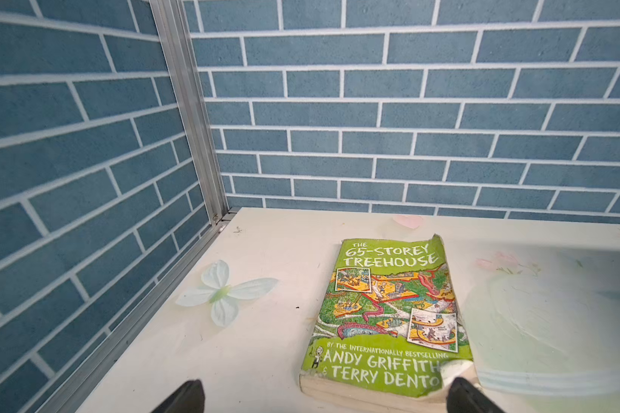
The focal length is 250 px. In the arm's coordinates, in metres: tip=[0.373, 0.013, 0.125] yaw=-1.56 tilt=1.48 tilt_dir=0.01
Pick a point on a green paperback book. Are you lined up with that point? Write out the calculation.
Green paperback book: at (390, 317)
Where the gripper would land if lowered straight down: below the picture
Error right in the picture ≈ 0.061 m
Error up in the picture ≈ 0.107 m
Picture right, in the arm's axes = (cos(yaw), sin(yaw)) = (cos(-1.56), sin(-1.56)) = (0.011, -1.000)
Picture up, in the arm's axes = (-sin(yaw), cos(yaw)) = (1.000, 0.011)
Move = error right × picture right + error up × picture up = 0.061 × (0.011, -1.000) + 0.107 × (1.000, 0.011) = (0.108, -0.060) m
New position = tip + move = (0.373, 0.013) + (0.108, -0.060) = (0.481, -0.047) m
Length of the move = √(0.108² + (-0.060)²) = 0.124 m
Lined up (within 0.02 m)? 0.124 ≥ 0.02, so no
